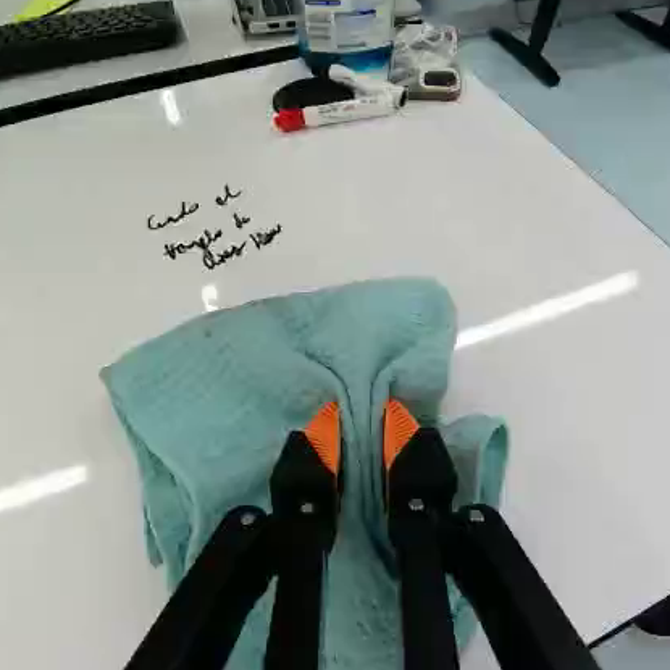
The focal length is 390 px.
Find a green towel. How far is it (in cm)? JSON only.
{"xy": [209, 397], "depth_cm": 20.4}
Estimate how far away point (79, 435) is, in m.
0.23
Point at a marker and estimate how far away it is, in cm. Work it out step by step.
Position in the image: (367, 107)
Edges: (273, 122), (393, 104)
Size in the image = √((393 - 273)² + (122 - 104)²) = 121 px
Physical size ≈ 12.3 cm
Distance from the camera = focal length × physical size / size in the image = 390 × 12.3 / 121 = 39.6 cm
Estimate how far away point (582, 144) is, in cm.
164.9
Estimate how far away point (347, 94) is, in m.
0.42
